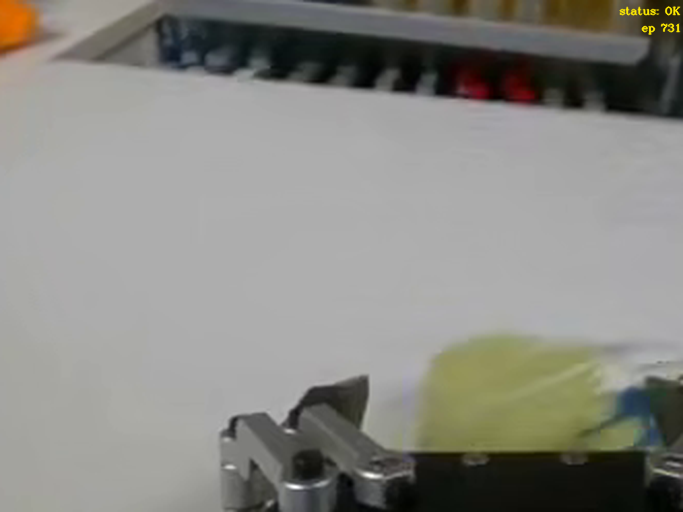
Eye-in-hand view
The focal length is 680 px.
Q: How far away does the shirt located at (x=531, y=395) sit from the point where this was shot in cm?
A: 27.2 cm.
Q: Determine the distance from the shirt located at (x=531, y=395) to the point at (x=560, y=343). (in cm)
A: 4.7 cm.
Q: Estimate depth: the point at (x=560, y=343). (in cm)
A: 30.9 cm.
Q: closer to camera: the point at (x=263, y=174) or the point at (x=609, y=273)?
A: The point at (x=609, y=273).
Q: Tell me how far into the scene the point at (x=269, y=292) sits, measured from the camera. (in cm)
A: 34.2 cm.
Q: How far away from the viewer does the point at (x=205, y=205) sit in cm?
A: 40.9 cm.
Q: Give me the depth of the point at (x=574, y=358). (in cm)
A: 29.2 cm.
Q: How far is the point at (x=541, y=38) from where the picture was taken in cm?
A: 97.0 cm.
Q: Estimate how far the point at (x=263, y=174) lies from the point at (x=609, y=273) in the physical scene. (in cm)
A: 22.0 cm.
